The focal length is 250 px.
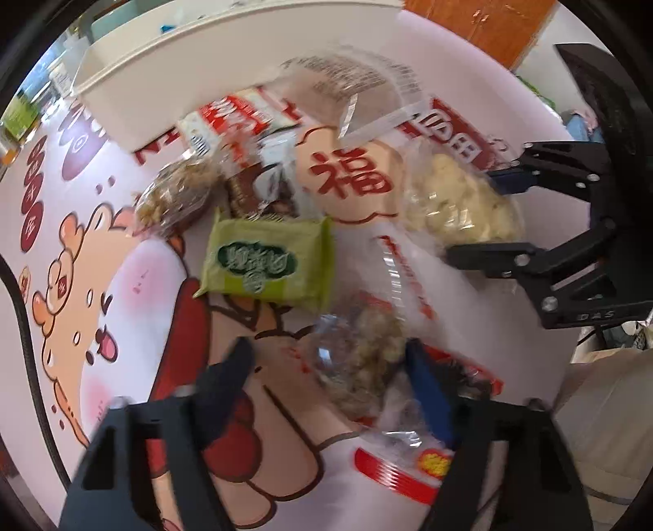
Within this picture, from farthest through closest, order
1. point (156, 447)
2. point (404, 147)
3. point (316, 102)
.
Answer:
1. point (404, 147)
2. point (316, 102)
3. point (156, 447)

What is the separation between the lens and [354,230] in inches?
5.57

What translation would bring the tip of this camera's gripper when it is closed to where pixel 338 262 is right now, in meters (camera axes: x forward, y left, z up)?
(0.005, -0.008, 0.043)

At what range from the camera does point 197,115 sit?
13.6cm

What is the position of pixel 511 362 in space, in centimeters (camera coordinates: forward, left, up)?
(13.3, -13.2, -6.0)

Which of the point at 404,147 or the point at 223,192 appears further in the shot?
the point at 404,147

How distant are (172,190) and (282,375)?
0.109 meters

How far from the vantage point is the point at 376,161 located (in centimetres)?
15.7

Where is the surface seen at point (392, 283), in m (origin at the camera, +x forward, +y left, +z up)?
(0.136, -0.038, -0.003)

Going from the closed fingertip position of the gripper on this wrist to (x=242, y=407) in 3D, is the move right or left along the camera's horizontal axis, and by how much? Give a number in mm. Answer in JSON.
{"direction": "left", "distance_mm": 42}

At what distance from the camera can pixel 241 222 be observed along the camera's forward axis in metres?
0.109

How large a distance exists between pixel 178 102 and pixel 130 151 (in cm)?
5.6

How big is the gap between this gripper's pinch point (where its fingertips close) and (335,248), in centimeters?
5.1

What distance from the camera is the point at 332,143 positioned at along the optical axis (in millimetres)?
157

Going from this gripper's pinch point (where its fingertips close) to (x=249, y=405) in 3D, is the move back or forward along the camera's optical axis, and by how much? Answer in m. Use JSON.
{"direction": "back", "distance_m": 0.019}

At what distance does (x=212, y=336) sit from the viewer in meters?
0.118

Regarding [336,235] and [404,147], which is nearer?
[336,235]

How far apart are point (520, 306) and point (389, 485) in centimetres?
15.3

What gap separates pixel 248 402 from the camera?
11.1cm

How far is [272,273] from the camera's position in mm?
112

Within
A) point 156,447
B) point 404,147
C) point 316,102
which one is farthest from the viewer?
point 404,147

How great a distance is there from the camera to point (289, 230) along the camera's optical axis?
113mm

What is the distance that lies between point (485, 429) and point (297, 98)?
0.220 m

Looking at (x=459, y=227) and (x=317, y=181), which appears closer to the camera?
(x=459, y=227)

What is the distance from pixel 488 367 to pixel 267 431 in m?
0.138

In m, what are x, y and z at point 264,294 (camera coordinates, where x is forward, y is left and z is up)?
(0.112, 0.027, -0.008)

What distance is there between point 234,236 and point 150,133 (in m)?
0.131
